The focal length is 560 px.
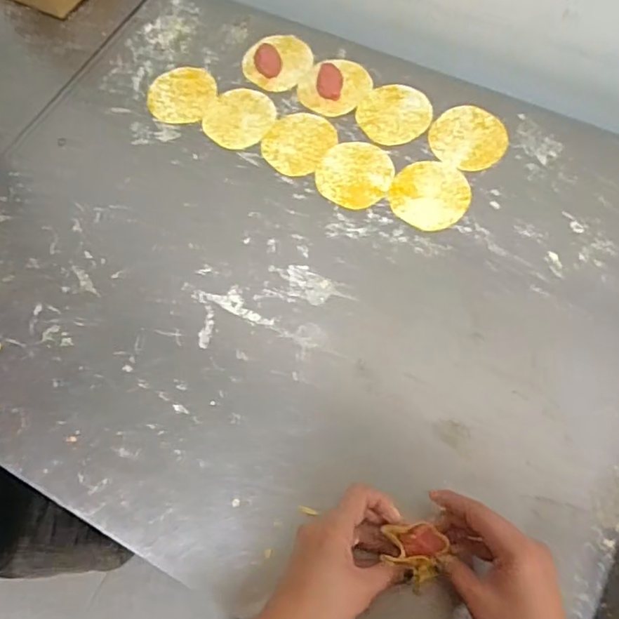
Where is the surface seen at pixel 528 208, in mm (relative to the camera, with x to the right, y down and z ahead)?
(227, -105, 581)

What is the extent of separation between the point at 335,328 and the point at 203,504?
198 millimetres

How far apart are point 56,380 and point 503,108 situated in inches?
21.78

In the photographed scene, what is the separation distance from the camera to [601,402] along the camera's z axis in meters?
0.500

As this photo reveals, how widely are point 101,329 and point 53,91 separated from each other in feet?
1.061

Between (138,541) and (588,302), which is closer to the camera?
(138,541)

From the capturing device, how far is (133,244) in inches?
23.05

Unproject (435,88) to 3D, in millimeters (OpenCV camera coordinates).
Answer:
(147, -258, 654)

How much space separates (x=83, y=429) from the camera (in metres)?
0.511

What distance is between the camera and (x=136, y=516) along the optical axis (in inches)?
18.78

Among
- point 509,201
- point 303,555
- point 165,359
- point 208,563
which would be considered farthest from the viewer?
point 509,201

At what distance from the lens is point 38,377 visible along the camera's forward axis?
1.728 feet

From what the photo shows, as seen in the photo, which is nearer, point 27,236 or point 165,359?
point 165,359

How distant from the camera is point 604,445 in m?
0.484

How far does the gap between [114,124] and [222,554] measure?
0.485 m

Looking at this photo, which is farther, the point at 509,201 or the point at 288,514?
the point at 509,201

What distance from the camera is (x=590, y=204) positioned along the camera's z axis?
580 mm

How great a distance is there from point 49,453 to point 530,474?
16.76 inches

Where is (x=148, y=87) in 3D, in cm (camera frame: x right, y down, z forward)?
(-19.3, -26.7, 67.2)

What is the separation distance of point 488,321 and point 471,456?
12.9 cm

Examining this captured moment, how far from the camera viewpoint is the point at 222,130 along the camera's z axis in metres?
0.644

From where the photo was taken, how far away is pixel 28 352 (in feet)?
1.767

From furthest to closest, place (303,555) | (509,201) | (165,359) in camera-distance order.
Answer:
(509,201), (165,359), (303,555)
